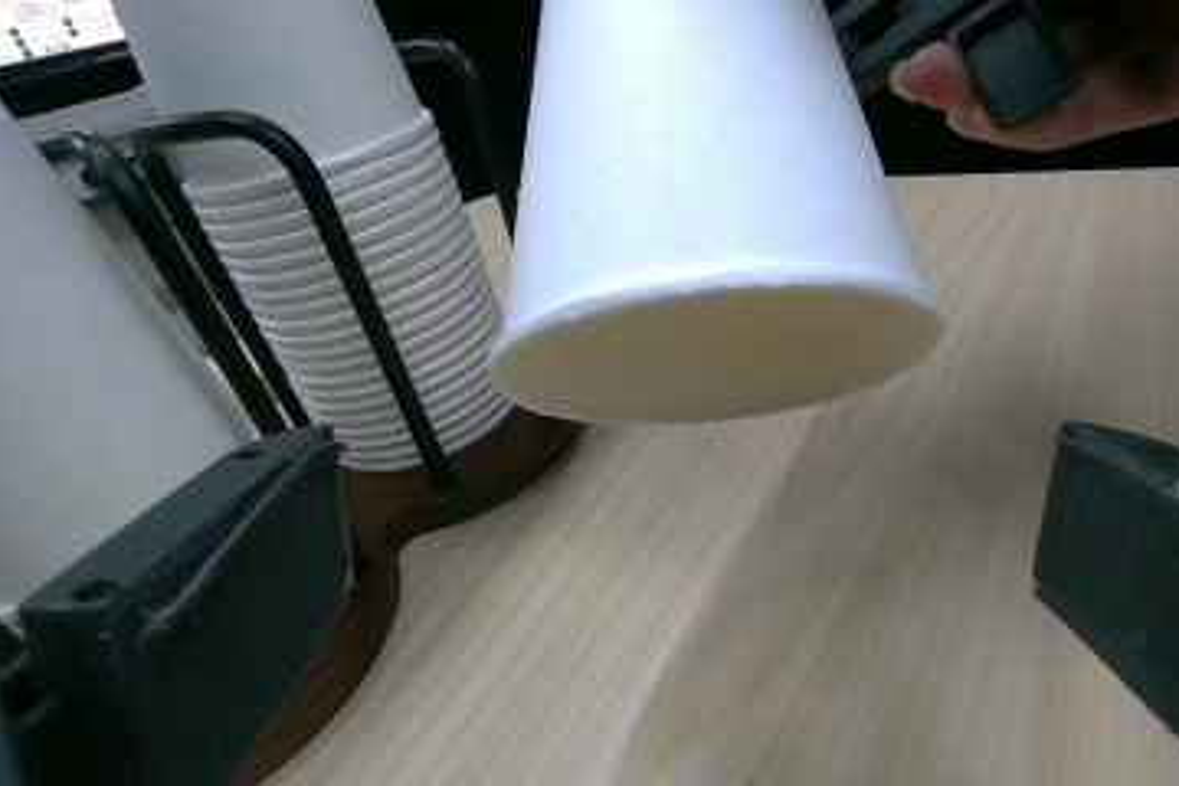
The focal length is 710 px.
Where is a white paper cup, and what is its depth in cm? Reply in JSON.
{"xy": [725, 296], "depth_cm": 9.7}
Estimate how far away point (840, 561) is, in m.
0.182
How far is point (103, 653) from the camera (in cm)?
5.0
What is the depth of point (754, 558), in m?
0.189
